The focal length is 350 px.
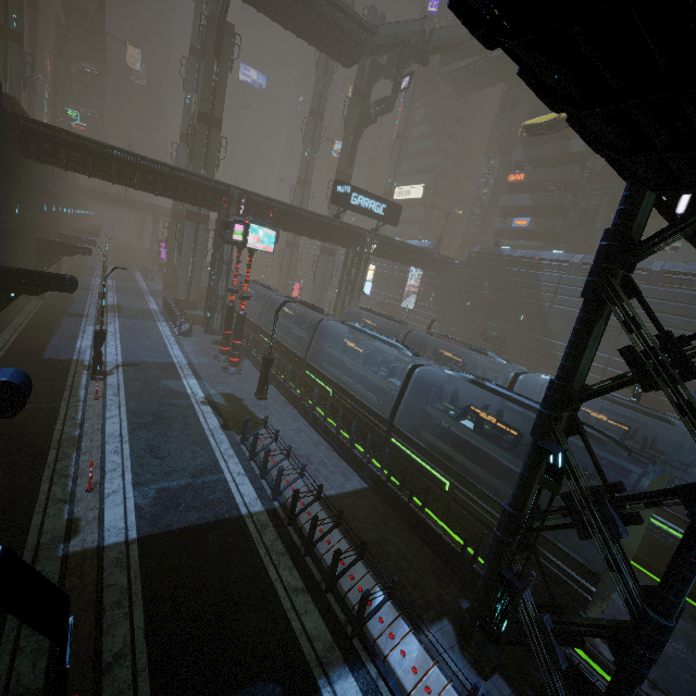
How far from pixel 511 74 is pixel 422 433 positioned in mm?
56001

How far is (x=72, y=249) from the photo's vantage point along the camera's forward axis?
28.8 metres

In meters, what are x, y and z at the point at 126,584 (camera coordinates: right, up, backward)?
(-5.02, -5.37, -7.90)

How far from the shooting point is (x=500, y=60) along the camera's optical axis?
148 ft

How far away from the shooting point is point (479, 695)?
24.0 ft

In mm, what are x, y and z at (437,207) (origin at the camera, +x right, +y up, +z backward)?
(16774, 26330, -65062)

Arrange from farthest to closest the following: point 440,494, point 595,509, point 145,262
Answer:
point 145,262 > point 440,494 > point 595,509

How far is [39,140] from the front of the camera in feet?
68.7

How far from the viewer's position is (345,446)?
15133 millimetres

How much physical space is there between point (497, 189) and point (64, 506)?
59.2 meters

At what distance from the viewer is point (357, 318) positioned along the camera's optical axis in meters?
30.1

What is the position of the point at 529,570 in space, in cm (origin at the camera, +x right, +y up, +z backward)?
(523, -642, -1005)

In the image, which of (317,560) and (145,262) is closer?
(317,560)

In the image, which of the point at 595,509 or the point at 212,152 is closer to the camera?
the point at 595,509

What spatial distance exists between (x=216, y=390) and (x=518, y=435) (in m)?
15.1

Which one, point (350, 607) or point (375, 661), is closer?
point (375, 661)

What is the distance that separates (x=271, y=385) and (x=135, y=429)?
875 centimetres

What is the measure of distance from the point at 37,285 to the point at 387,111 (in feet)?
118

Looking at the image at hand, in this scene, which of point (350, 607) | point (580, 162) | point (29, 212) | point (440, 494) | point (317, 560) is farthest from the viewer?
point (580, 162)

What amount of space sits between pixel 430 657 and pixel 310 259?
231ft

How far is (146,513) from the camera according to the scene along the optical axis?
9953 millimetres

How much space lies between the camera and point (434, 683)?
22.2ft

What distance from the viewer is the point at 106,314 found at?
94.8 feet
